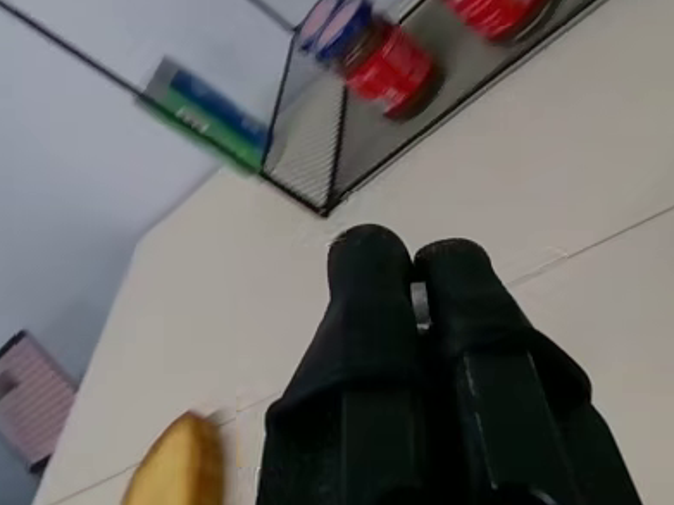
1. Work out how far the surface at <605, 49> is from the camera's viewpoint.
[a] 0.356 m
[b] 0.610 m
a
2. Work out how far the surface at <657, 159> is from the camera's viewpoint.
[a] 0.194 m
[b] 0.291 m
b
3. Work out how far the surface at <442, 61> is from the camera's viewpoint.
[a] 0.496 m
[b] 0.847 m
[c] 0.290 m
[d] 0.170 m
a
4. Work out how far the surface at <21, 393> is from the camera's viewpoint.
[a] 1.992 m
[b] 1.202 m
b
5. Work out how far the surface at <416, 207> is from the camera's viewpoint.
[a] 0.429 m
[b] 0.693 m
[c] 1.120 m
a
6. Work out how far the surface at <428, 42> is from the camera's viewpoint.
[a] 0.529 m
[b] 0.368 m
a
